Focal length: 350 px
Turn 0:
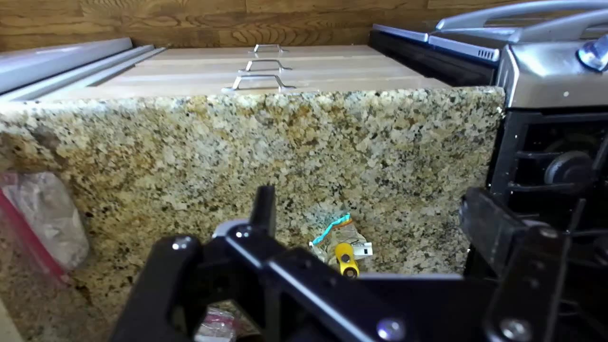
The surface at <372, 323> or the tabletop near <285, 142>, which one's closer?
the surface at <372, 323>
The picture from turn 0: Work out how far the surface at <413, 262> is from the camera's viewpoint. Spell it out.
sixty-seven centimetres
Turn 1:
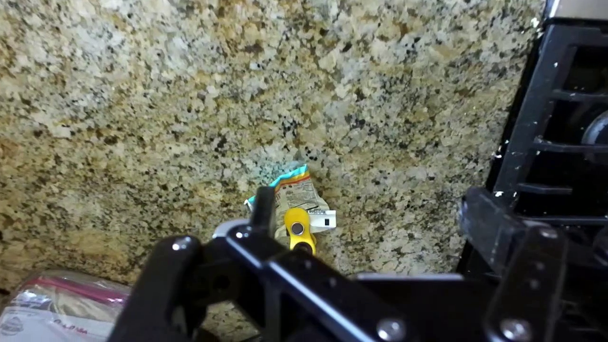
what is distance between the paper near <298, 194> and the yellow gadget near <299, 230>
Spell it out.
five centimetres
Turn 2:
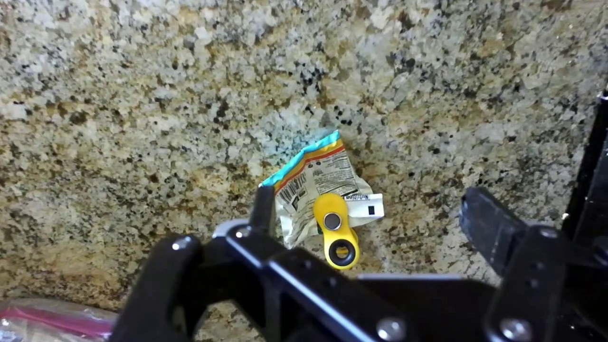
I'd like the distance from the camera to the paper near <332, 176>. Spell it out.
thirty-three centimetres
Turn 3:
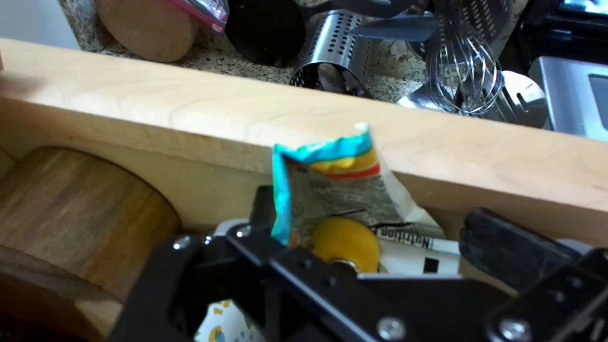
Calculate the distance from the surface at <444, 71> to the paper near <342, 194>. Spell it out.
thirty-six centimetres
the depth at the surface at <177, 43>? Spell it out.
sixty-three centimetres
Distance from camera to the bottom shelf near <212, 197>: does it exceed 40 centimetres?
no
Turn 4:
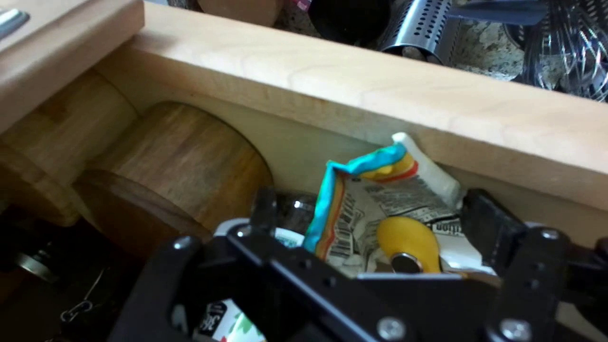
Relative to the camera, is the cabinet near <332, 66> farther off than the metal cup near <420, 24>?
no
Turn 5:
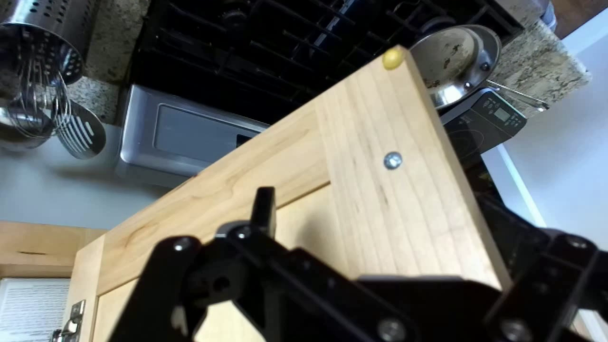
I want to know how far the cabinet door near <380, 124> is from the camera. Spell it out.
sixteen centimetres
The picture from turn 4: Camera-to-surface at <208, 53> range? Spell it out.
seventeen centimetres
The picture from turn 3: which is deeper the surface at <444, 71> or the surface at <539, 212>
the surface at <444, 71>
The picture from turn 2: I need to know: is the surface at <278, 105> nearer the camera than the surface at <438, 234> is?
yes
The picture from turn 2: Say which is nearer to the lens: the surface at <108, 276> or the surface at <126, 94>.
the surface at <126, 94>
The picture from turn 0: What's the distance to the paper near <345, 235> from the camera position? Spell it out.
sixty-two centimetres
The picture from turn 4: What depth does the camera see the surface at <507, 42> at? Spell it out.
fifty-nine centimetres
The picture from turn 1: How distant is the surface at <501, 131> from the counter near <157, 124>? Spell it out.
forty-one centimetres
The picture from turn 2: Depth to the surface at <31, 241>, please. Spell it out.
thirty-six centimetres
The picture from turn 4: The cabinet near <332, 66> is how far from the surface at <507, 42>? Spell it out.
fifty-seven centimetres
